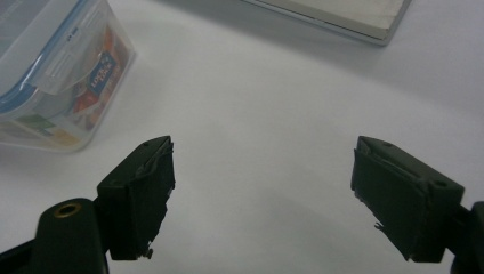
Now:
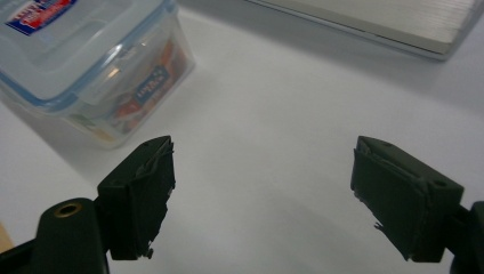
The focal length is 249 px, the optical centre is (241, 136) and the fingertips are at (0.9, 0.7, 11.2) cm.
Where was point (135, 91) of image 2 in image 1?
[88, 81]
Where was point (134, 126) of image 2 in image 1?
[96, 120]
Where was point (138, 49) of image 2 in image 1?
[83, 32]
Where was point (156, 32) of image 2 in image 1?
[95, 14]
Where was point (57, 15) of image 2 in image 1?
out of view
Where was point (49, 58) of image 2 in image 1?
out of view
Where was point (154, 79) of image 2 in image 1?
[103, 67]
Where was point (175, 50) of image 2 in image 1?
[114, 37]
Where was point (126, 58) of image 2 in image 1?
[73, 42]
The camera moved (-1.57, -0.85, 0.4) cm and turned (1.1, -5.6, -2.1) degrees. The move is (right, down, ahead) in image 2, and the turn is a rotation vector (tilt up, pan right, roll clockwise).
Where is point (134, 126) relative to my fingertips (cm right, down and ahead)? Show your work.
In image 1: (96, 120)
Lens distortion: small
Without the rotation = (96, 120) rotated by (-1.1, 5.6, 2.1) degrees = (128, 121)
Parallax in x = 128 - 134 = -6 px, too small to triangulate
Estimated depth ≈ 20.3 cm
Right of the camera = (x - centre x) · depth / focal length = (134 - 241) · 20.3 / 249 = -8.7 cm
Down from the camera = (y - centre y) · depth / focal length = (126 - 136) · 20.3 / 249 = -0.8 cm
From the fingertips = (right, down, depth) - fingertips = (-8.7, -0.8, 20.3) - (0.9, 0.7, 11.2) = (-9.6, -1.5, 9.1) cm
If I closed now, would that point be between the fingertips? no
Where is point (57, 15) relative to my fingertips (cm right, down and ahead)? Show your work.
In image 1: out of view, so can't triangulate
Estimated depth ≈ 18.5 cm
Right of the camera ≈ -13.8 cm
Down from the camera ≈ -9.1 cm
From the fingertips = (right, down, depth) - fingertips = (-13.8, -9.1, 18.5) - (0.9, 0.7, 11.2) = (-14.7, -9.8, 7.3) cm
If I closed now, would that point be between the fingertips? no
